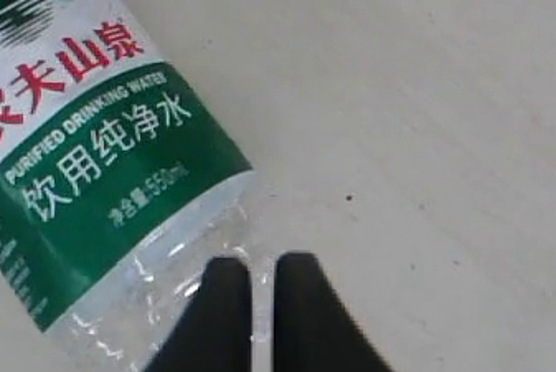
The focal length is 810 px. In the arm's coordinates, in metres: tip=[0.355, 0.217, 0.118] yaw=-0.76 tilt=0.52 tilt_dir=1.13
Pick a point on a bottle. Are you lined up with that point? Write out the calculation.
Bottle: pixel (37, 114)
Spot straight below the gripper: (326, 260)
Error right in the picture: about -0.062 m
Error up in the picture: about 0.036 m
Picture right, in the arm's axes = (cos(yaw), sin(yaw)) = (cos(-0.76), sin(-0.76)) = (0.725, -0.689)
Picture up, in the arm's axes = (-sin(yaw), cos(yaw)) = (0.689, 0.725)
Move = error right * picture right + error up * picture up = -0.062 * (0.725, -0.689) + 0.036 * (0.689, 0.725) = (-0.020, 0.069) m
Goal = tip + move = (0.355, 0.217) + (-0.020, 0.069) = (0.335, 0.286) m
Distance to move = sqrt((-0.020)^2 + 0.069^2) = 0.072 m
Lined up (within 0.02 m)? 0.072 >= 0.02, so no
